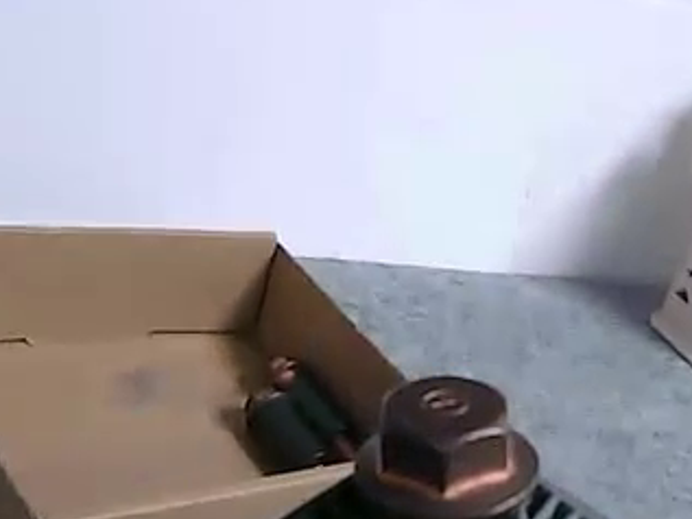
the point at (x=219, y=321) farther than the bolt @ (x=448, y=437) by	34 cm
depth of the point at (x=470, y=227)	60 cm
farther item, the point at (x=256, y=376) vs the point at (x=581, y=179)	The point at (x=581, y=179)
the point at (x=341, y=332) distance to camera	41 cm
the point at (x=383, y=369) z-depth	39 cm
